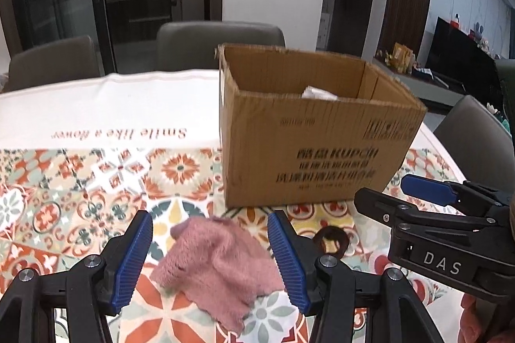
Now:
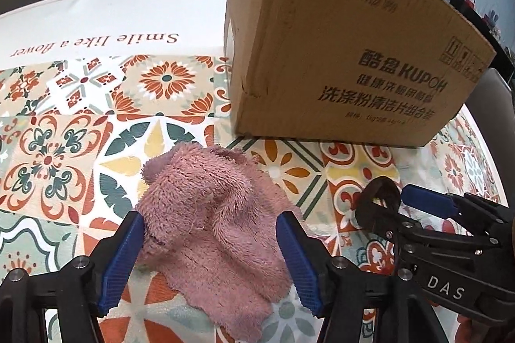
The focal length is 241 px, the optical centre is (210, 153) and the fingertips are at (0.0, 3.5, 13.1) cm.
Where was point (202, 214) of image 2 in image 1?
[206, 253]
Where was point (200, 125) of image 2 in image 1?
[204, 202]
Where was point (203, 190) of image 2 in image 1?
[206, 239]
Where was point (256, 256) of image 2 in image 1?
[238, 278]
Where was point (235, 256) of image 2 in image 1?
[225, 278]
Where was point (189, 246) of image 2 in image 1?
[198, 273]
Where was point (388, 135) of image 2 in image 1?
[340, 194]
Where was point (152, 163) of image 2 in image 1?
[175, 227]
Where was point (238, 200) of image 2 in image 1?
[225, 245]
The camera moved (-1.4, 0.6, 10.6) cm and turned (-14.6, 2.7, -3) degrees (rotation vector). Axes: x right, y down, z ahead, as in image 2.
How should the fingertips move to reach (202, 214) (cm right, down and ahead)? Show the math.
Same point in image 1: (206, 253)
Lens distortion: too large to triangulate
Depth ~ 11.7 cm
Right of the camera = (x - centre x) * depth / focal length = (202 - 210) * 11.7 / 241 = -0.4 cm
Down from the camera = (y - centre y) * depth / focal length = (214 - 153) * 11.7 / 241 = 3.0 cm
From the fingertips = (right, down, depth) - fingertips = (-0.4, 3.0, 11.7) - (0.0, 3.5, 13.1) = (-0.4, -0.5, -1.4) cm
Is that point where the fingertips would close? yes
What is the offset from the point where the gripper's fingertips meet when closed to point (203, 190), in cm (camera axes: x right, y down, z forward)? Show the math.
Same point in image 1: (206, 239)
Lens distortion: too large to triangulate
Depth ~ 11.4 cm
Right of the camera = (x - centre x) * depth / focal length = (203 - 210) * 11.4 / 241 = -0.3 cm
Down from the camera = (y - centre y) * depth / focal length = (190 - 153) * 11.4 / 241 = 1.8 cm
From the fingertips = (right, down, depth) - fingertips = (-0.3, 1.8, 11.4) - (0.0, 3.5, 13.1) = (-0.3, -1.7, -1.7) cm
Is that point where the fingertips would close? no
